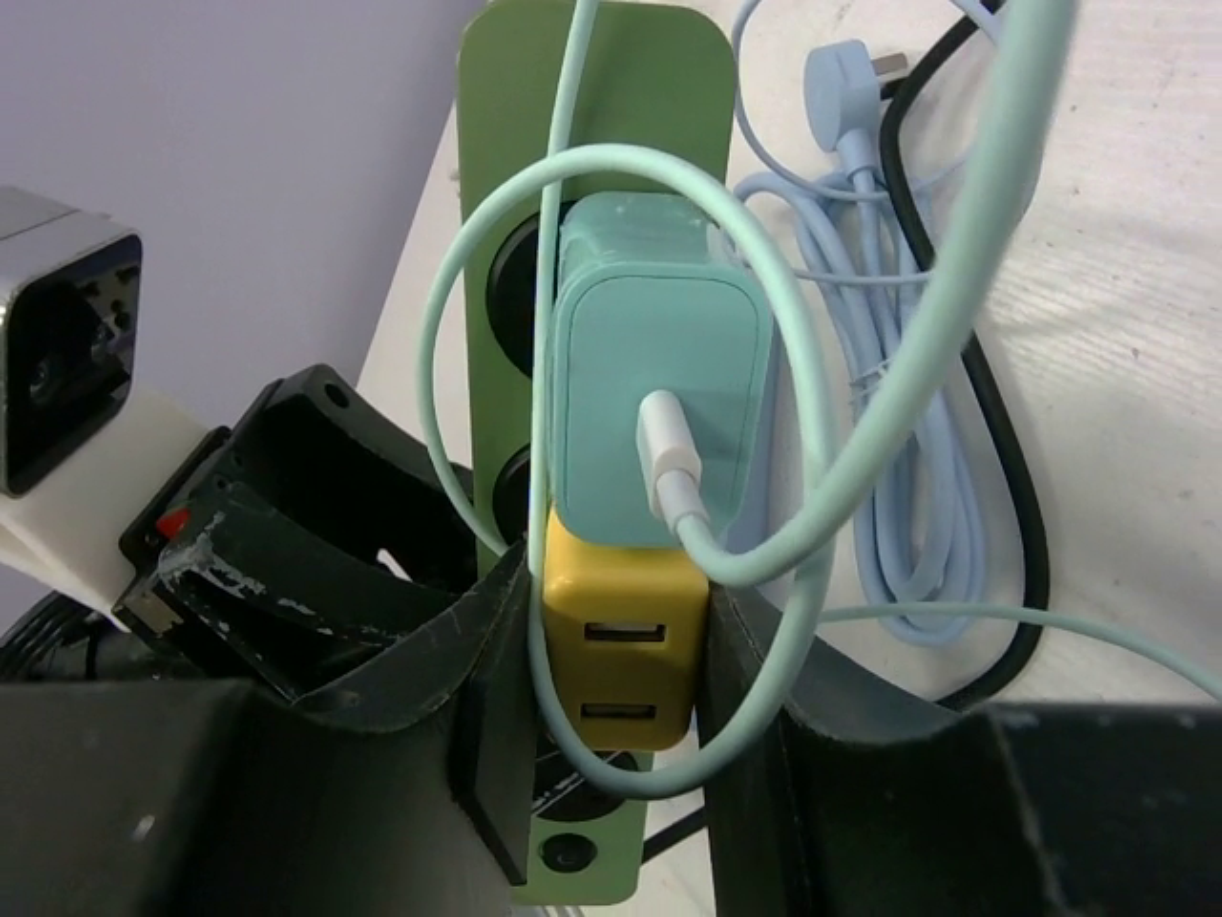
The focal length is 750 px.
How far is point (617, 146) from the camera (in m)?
0.104
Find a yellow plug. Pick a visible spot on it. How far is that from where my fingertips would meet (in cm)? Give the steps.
Where the fingertips would meet: at (619, 561), depth ≈ 14.9 cm
Yellow plug: at (625, 610), depth ≈ 11.4 cm
Ahead = object depth − fingertip depth = 11.4 − 14.9 = -3.5 cm
Right of the fingertips ≈ 0.1 cm
Down from the fingertips ≈ 0.3 cm
Straight-line distance = √(ahead² + right² + down²) = √((-3.5)² + 0.1² + 0.3²) = 3.5 cm
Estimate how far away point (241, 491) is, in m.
0.144
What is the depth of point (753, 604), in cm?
10.7
